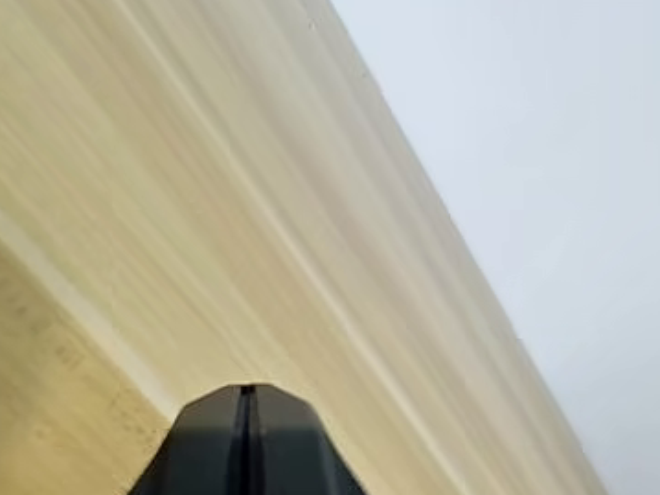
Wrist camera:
**Report the depth value at the surface at [469, 195].
1) 163 mm
2) 598 mm
3) 312 mm
4) 85 mm**
2

**How far from the camera would you say the surface at [17, 402] is?
1) 46 mm
2) 21 mm
3) 99 mm
4) 10 mm**
3

**Please give distance of the surface at [469, 195] from the surface at [89, 381].
1) 524 mm
2) 337 mm**
1

**Work out how far the surface at [89, 381] is from the camera's viewpoint.
1) 67 mm
2) 199 mm
3) 115 mm**
3

**Checking: how far is the surface at [17, 425] from my camera right now?
1) 55 mm
2) 96 mm**
2

**What is the distance between the camera and the surface at [510, 214]?
1) 1089 mm
2) 1952 mm
3) 3500 mm
4) 607 mm**
4

